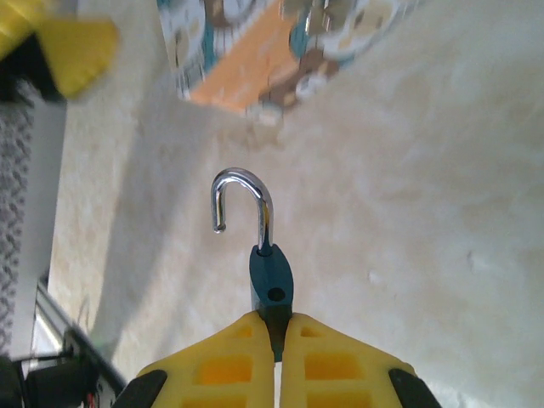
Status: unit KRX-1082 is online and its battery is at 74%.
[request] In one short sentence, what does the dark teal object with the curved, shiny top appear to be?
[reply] It appears to be an open padlock.
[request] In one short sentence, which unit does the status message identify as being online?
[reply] The unit identified as online is KRX-1082.
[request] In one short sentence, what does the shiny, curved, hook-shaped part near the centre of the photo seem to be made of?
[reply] It seems to be made of metal.
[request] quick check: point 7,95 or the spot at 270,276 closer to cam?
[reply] spot at 270,276
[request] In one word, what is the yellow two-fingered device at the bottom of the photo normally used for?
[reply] Gripping
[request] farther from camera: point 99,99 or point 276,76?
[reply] point 99,99
